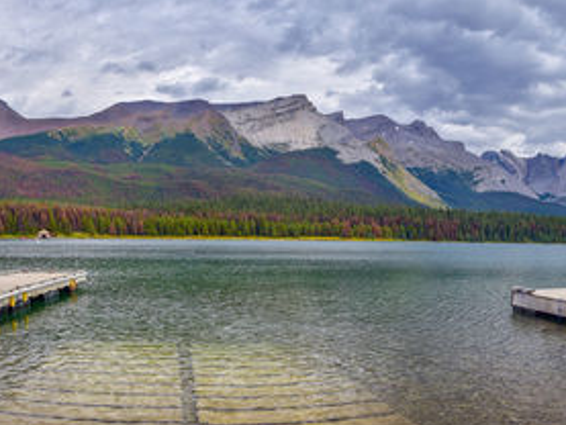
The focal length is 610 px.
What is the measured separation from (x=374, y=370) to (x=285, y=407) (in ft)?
23.1

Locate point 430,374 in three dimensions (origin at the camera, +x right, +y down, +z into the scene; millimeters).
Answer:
(5921, 6522, 24257)

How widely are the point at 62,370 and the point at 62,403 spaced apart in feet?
17.3

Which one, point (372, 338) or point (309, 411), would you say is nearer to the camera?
point (309, 411)

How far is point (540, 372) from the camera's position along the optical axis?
24.8m

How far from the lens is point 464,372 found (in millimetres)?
24784

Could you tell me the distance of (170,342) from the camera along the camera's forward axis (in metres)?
30.8

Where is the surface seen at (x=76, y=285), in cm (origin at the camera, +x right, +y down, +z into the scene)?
(-1949, 692, 5925)

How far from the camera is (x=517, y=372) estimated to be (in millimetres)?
24775

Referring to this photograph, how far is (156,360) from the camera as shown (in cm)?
2621

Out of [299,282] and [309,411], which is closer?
[309,411]

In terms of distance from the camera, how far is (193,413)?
18.2 meters

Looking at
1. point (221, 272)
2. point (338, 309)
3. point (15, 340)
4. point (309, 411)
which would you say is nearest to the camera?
point (309, 411)

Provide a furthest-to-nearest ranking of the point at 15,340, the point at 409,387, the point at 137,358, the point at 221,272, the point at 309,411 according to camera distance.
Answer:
1. the point at 221,272
2. the point at 15,340
3. the point at 137,358
4. the point at 409,387
5. the point at 309,411

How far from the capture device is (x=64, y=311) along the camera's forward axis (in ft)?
141

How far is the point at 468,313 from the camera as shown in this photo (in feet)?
143

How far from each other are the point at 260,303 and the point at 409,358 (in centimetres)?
2148

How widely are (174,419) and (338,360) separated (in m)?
10.7

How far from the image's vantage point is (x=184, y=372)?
23.9 m

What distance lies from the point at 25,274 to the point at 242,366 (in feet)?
120

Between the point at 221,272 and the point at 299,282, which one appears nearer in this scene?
the point at 299,282

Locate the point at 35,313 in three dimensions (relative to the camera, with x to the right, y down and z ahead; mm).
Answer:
(-16582, 6843, 42221)

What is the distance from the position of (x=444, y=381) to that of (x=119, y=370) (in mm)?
12579
